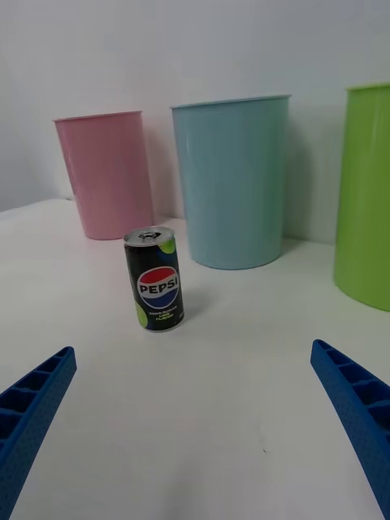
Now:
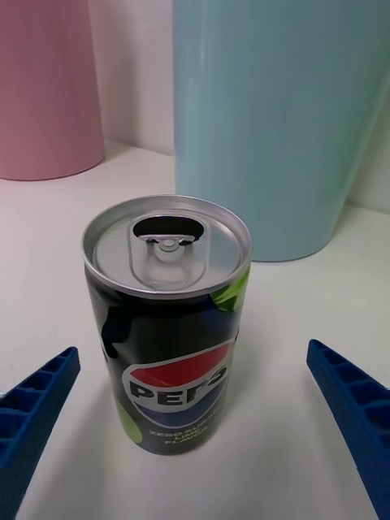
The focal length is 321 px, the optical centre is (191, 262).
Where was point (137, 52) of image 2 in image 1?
[172, 165]
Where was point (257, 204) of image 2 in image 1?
[218, 237]
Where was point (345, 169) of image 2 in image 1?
[263, 218]
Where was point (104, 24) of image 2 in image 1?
[155, 152]
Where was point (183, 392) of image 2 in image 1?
[157, 286]
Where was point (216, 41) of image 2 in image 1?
[190, 168]
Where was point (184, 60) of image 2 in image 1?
[180, 175]
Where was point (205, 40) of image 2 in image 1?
[186, 168]
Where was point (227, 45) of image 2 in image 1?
[194, 169]
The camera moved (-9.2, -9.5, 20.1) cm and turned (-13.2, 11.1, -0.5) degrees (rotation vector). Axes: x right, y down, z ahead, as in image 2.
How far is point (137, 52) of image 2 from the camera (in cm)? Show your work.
Same point in image 1: (172, 165)
Lens distortion: too large to triangulate
Depth ≈ 37.3 cm
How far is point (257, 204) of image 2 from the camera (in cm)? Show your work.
Same point in image 1: (218, 237)
Lens distortion: small
With the camera's turn undone = (218, 237) rotated by (13.2, -11.1, 0.5) degrees = (156, 159)
Parallax in x = 156 - 257 = -101 px
Pixels from centre = 156 - 191 = -35 px
Depth = (focal length × move right - pixels from centre × move ahead) / parallax = (321 × (-9.2) - (-35) × 20.1) / (-101) = (-2953.2 - (-703.5)) / (-101) = -2249.7 / (-101) = 22.3 cm
